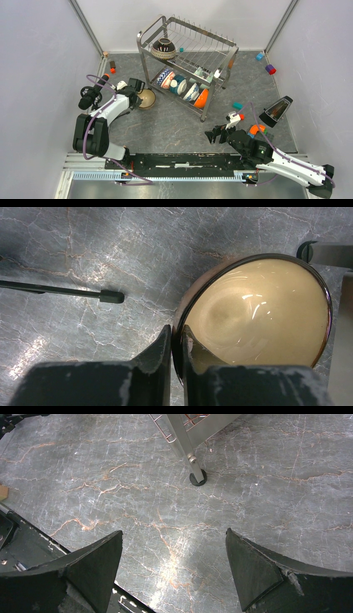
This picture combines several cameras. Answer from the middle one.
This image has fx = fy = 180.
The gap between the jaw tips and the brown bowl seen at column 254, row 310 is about 77 millimetres.
